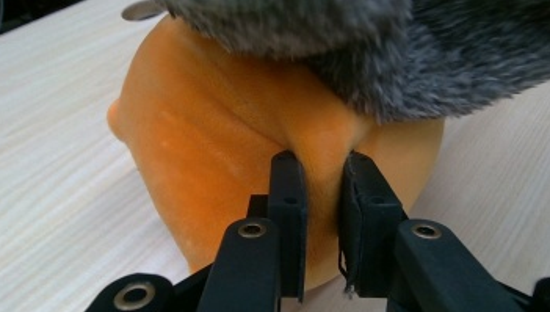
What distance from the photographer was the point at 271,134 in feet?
0.335

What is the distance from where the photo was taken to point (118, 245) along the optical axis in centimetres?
18.2

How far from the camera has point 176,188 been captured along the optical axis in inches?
4.95

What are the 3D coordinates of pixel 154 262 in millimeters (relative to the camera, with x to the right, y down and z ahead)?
(-61, 54, 173)

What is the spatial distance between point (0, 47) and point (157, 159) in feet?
1.082

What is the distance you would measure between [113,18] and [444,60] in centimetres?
36.0

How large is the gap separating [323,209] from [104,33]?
33.5 centimetres

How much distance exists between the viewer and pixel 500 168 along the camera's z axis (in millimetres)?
186

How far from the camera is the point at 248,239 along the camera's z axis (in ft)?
0.227

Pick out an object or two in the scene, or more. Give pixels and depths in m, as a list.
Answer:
- grey fuzzy cloth (428, 27): 0.104 m

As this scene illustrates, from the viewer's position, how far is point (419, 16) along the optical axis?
0.341ft

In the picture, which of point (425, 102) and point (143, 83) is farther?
point (143, 83)

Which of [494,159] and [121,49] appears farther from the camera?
[121,49]

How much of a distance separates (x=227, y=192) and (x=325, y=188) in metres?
0.036

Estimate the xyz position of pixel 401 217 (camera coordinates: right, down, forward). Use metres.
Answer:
(0.029, 0.014, 0.075)

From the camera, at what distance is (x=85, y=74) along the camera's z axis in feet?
0.972

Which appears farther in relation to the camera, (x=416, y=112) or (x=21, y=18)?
(x=21, y=18)

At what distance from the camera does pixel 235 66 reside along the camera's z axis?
11.9cm
